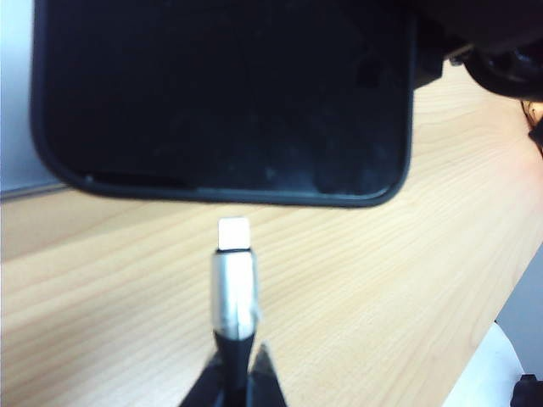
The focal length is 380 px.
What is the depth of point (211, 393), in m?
0.078
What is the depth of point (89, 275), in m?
0.143
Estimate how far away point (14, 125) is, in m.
0.122
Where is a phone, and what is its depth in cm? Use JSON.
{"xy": [221, 93], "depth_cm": 7.5}
